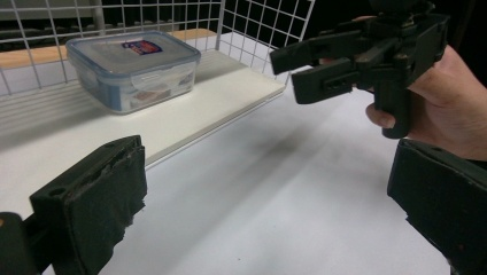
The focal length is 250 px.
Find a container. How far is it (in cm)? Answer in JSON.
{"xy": [136, 67], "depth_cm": 24.5}
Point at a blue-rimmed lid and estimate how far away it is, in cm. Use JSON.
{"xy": [121, 55], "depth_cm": 25.6}
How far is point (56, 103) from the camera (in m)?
0.25
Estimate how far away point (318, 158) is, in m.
0.30
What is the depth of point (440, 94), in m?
0.20
